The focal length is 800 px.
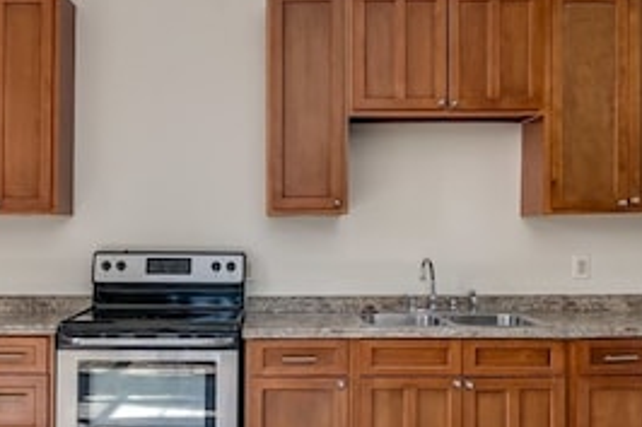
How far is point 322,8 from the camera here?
3.84 metres

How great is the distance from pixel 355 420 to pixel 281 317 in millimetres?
687

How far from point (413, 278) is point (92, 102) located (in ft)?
6.31

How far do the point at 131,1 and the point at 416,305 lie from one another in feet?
7.15

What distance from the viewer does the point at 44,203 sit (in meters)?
3.72

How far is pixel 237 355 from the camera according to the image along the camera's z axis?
350cm

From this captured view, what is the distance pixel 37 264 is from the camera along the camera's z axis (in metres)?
4.08

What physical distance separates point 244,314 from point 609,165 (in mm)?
1895

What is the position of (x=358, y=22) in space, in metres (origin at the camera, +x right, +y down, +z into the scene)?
(0.17, -0.91, 3.83)

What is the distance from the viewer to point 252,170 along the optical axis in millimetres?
4179

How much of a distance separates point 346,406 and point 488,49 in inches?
70.9

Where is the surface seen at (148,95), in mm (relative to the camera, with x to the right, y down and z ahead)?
(-917, -622, 4135)

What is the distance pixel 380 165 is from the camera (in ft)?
13.9

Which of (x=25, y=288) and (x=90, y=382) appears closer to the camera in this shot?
(x=90, y=382)

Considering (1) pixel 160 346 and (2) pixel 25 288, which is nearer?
(1) pixel 160 346

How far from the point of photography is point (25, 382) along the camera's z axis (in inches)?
137

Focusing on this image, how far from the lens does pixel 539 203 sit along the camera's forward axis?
4.04 meters

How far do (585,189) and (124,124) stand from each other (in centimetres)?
232

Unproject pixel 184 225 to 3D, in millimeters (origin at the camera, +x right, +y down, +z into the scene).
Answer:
(-725, 64, 4140)

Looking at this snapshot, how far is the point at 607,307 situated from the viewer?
4.33 metres
